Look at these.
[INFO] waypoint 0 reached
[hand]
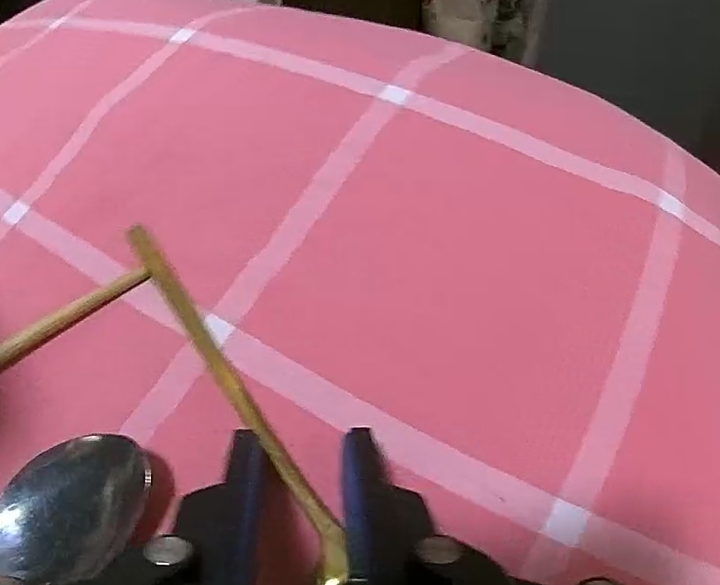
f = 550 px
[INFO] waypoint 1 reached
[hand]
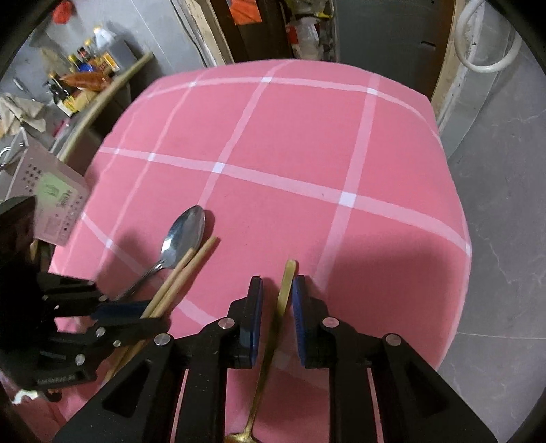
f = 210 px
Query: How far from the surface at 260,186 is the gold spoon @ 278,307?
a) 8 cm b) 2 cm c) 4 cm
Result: a)
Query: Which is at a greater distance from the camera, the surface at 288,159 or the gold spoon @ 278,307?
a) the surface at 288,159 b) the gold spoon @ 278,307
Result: a)
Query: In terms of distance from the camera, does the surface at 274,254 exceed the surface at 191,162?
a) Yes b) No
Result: b)
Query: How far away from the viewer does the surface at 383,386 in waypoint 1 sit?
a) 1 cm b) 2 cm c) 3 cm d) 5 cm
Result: d)
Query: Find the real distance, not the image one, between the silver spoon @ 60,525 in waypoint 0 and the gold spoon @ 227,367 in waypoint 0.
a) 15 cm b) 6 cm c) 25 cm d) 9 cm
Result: b)
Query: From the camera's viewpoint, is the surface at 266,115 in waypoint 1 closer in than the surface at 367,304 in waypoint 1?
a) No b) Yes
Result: a)
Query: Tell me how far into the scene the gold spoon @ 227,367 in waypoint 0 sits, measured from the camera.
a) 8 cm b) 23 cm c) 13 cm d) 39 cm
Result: c)
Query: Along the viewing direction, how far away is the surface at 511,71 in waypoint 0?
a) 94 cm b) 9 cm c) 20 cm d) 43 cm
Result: c)
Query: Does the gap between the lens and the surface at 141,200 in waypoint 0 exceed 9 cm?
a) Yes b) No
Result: a)
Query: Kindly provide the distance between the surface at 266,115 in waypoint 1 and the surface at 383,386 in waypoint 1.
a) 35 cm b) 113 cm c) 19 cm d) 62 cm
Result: c)
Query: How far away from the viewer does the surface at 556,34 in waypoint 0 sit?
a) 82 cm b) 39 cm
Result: a)
